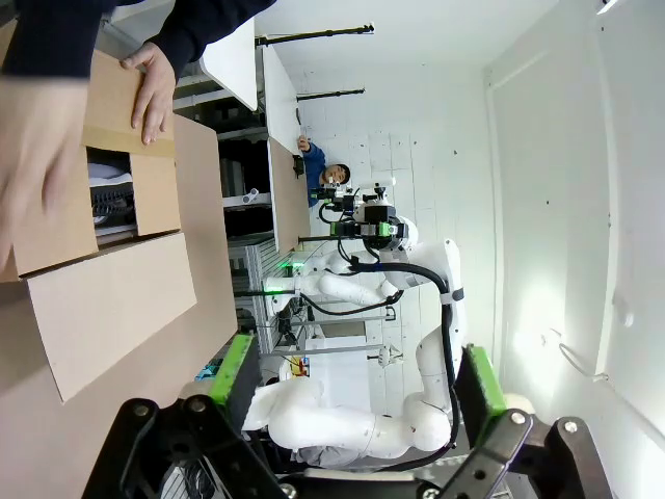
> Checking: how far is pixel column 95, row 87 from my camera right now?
35.5 centimetres
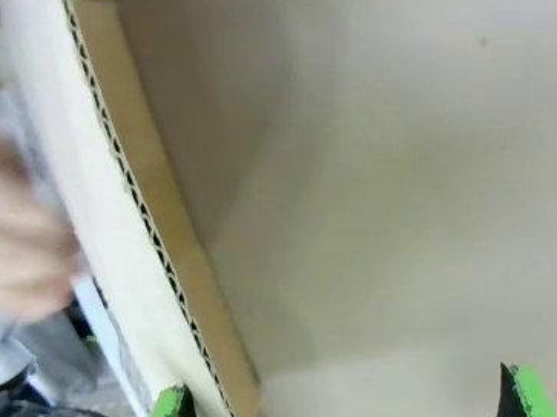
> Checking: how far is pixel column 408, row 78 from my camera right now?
27.1 centimetres
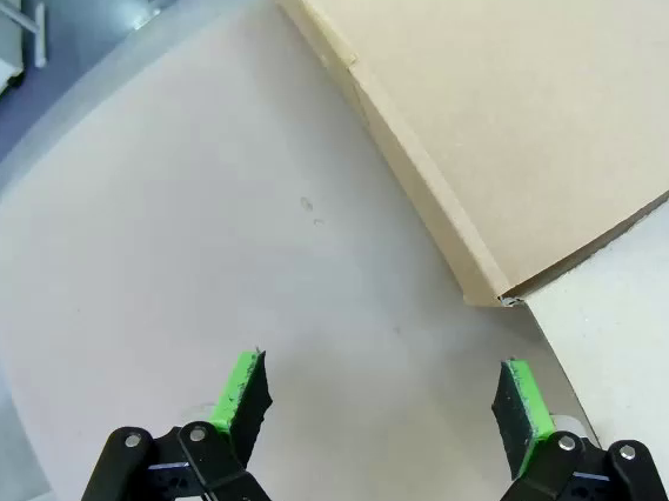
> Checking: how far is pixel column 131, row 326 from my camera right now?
27.3 centimetres
